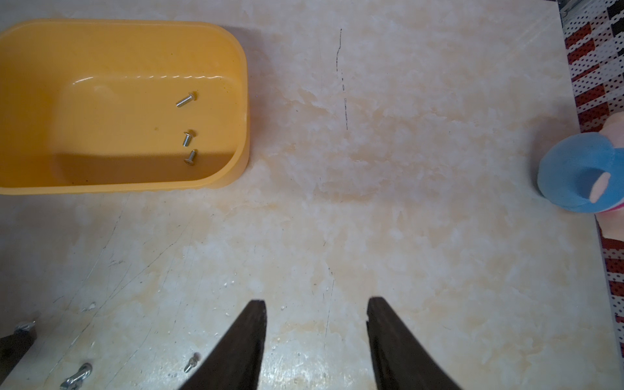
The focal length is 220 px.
**Question:** What movement along the gripper's own three axes takes its tips to the screw @ 191,96? A rough figure will do.
**Answer:** 155 millimeters to the left / 66 millimeters up / 233 millimeters forward

